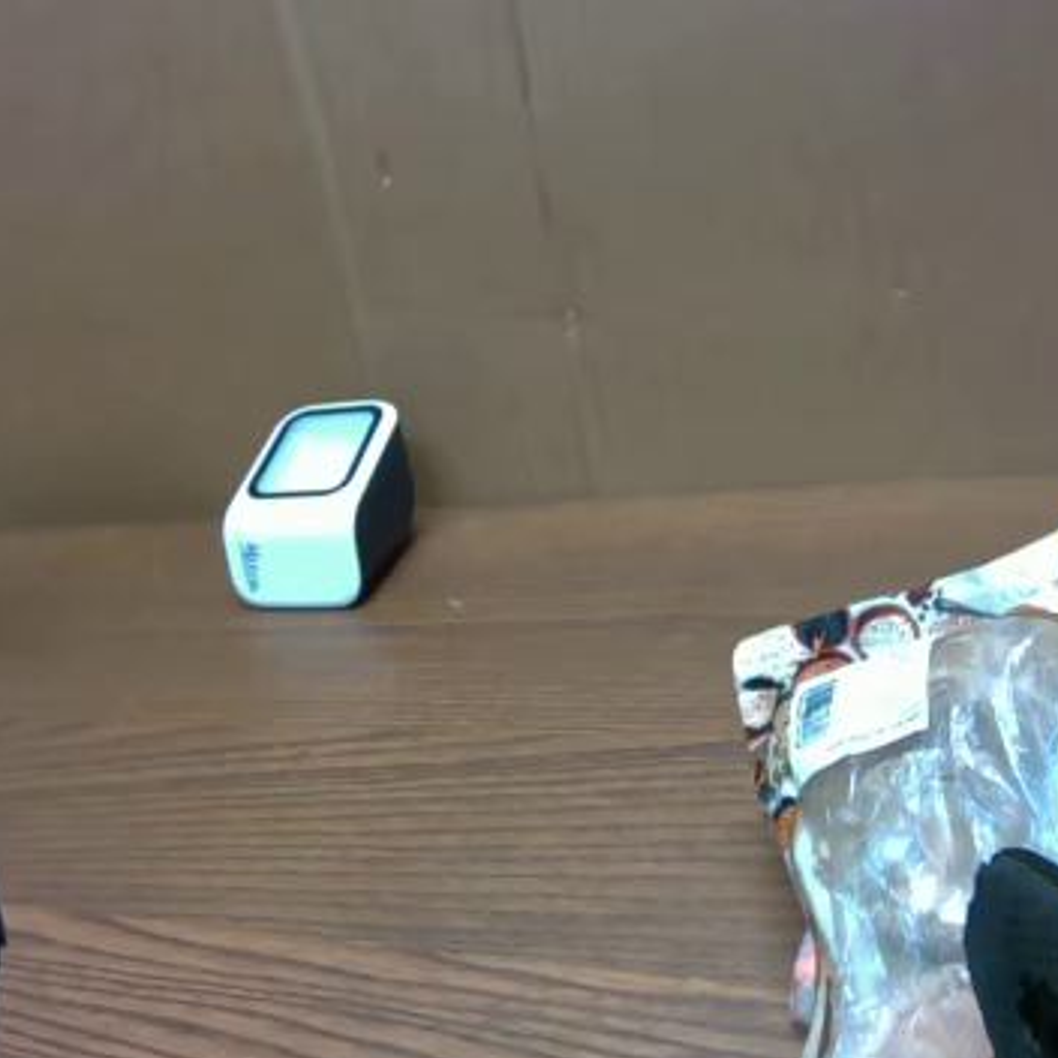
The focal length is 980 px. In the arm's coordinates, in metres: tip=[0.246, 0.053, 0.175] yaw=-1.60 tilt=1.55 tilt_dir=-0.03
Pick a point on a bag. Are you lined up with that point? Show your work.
Bag: at (996, 813)
Where the gripper would land, going straight down: below the image
Offset right in the image ≈ 0.097 m
Offset up in the image ≈ 0.107 m
Image right, in the arm's axes = (cos(yaw), sin(yaw)) = (cos(-1.60), sin(-1.60)) = (-0.029, -1.000)
Image up, in the arm's axes = (-sin(yaw), cos(yaw)) = (1.000, -0.029)
Move = offset right × image right + offset up × image up = 0.097 × (-0.029, -1.000) + 0.107 × (1.000, -0.029) = (0.104, -0.100) m
Target = tip + move = (0.246, 0.053) + (0.104, -0.100) = (0.350, -0.047) m
Length of the move = √(0.104² + (-0.100)²) = 0.144 m
Lined up (within 0.02 m)? 0.144 ≥ 0.02, so no
